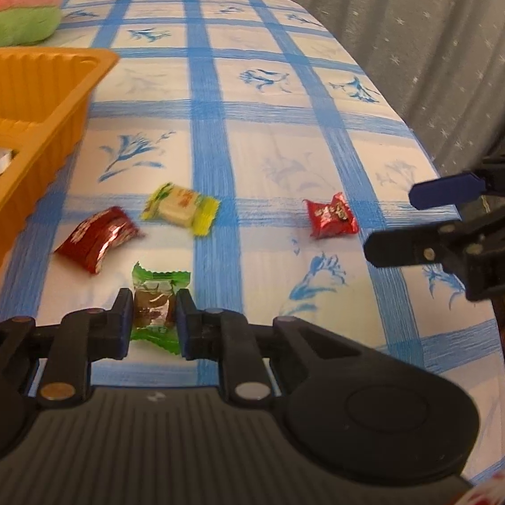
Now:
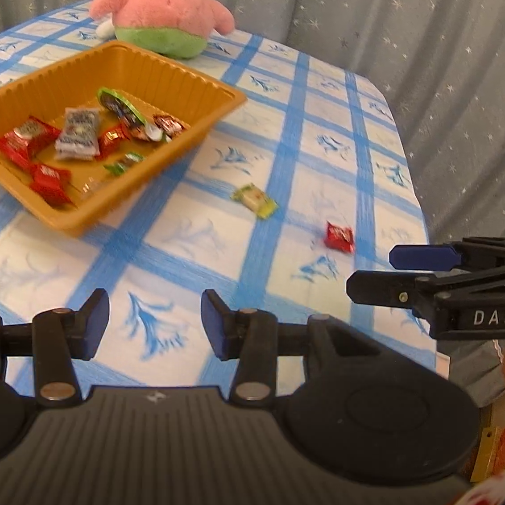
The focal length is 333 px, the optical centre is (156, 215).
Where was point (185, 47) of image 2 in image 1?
[33, 27]
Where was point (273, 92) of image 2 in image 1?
[163, 39]
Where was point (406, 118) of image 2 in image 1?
[329, 23]
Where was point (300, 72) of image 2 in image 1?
[191, 7]
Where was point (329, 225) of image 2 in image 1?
[309, 205]
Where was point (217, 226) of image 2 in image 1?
hidden
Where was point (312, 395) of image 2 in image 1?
on the gripper
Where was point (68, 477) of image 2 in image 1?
on the gripper
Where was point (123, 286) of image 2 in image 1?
hidden
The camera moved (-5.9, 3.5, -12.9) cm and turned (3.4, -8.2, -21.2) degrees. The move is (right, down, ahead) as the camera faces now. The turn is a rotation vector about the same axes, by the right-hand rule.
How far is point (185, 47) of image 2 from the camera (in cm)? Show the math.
In image 1: (33, 27)
Lens distortion: too large to triangulate
Estimated depth ~ 49.5 cm
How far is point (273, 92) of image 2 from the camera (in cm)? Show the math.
In image 1: (163, 39)
Lens distortion: too large to triangulate
Estimated depth ~ 50.1 cm
